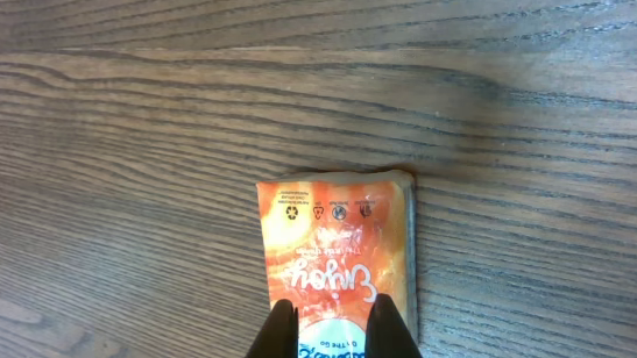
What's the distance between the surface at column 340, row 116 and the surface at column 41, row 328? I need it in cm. 24.9 centimetres.
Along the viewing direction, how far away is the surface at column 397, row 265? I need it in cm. 12.2 centimetres.
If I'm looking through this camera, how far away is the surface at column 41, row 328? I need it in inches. 9.6 inches.
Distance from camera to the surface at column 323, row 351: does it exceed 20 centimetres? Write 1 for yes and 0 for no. 0
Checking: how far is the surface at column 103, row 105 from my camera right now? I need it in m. 0.187 metres.
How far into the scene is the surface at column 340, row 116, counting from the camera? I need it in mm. 142 millimetres.
